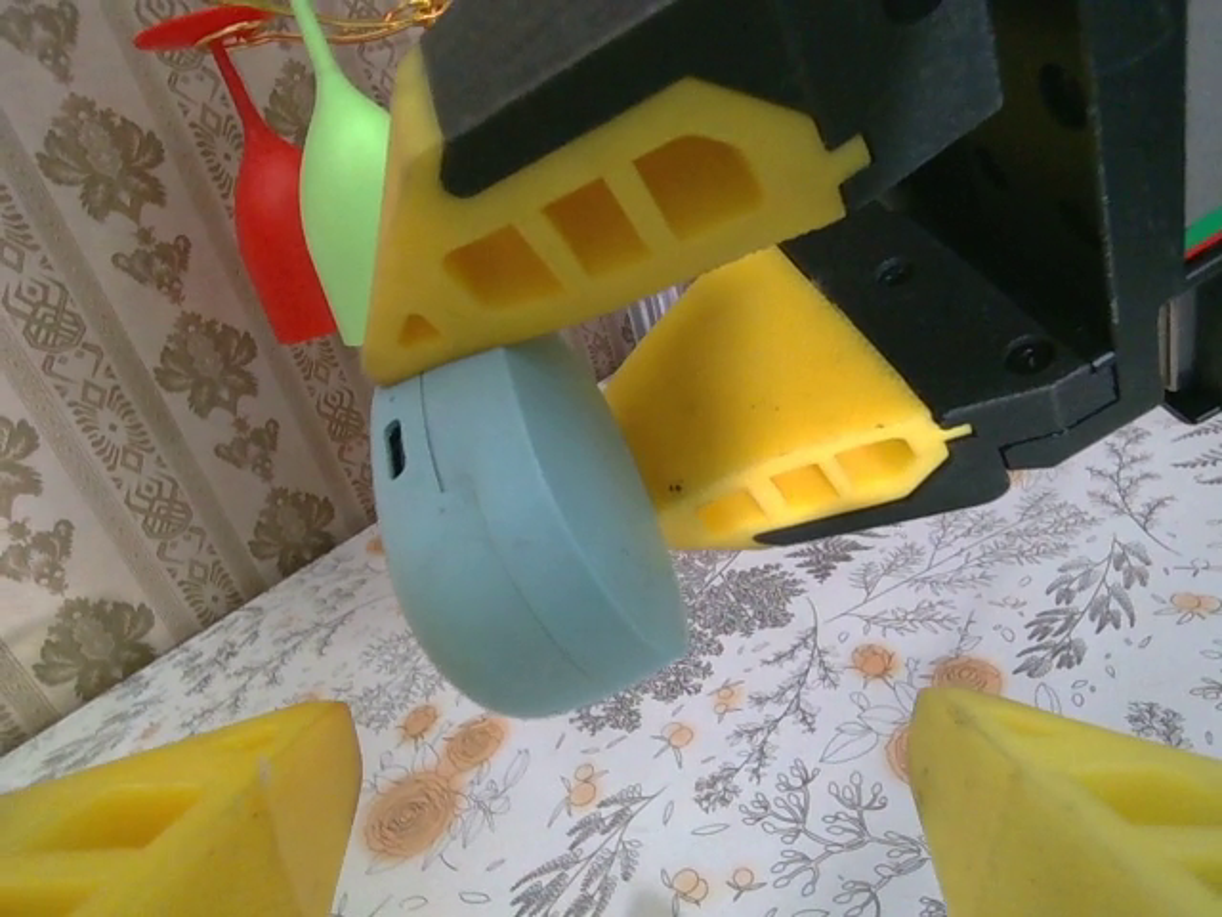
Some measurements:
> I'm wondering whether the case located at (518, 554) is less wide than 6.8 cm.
yes
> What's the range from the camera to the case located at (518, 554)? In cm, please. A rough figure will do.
Seen from the camera, the case located at (518, 554) lies at a depth of 8 cm.
